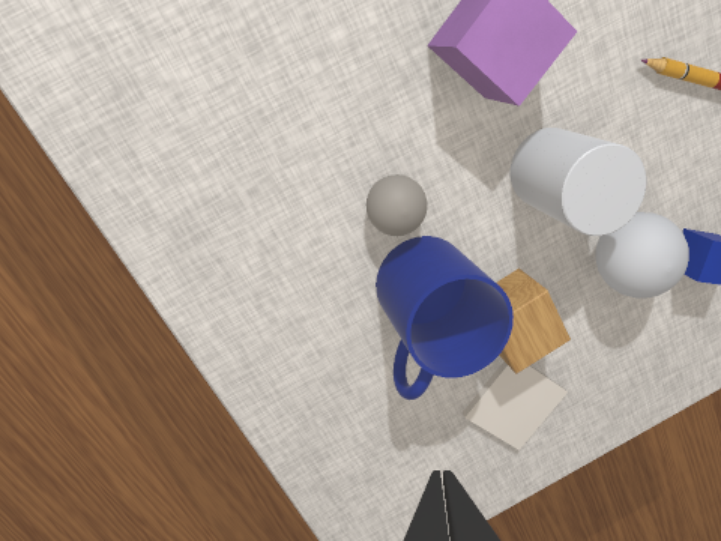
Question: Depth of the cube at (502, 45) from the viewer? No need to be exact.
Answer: 382 mm

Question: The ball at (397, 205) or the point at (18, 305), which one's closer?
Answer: the ball at (397, 205)

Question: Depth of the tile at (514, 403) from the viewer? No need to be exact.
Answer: 538 mm

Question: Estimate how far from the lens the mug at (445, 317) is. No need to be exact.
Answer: 495 mm

